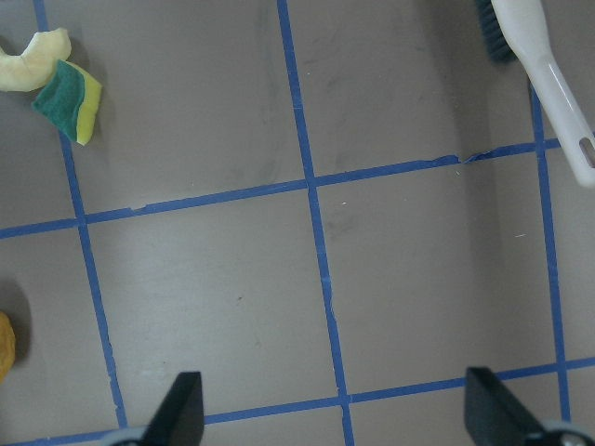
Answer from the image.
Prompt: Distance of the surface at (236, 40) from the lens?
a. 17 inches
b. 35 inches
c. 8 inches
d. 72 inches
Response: a. 17 inches

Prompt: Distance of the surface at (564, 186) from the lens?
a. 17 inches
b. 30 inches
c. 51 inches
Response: a. 17 inches

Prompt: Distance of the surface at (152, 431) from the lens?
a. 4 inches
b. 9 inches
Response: a. 4 inches

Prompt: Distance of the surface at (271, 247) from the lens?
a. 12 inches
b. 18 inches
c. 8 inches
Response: b. 18 inches

